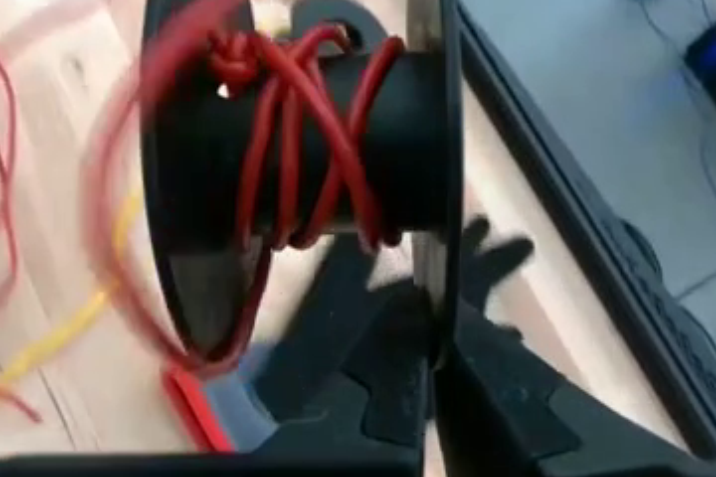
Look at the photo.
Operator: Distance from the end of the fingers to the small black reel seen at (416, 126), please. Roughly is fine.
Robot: About 3 centimetres.
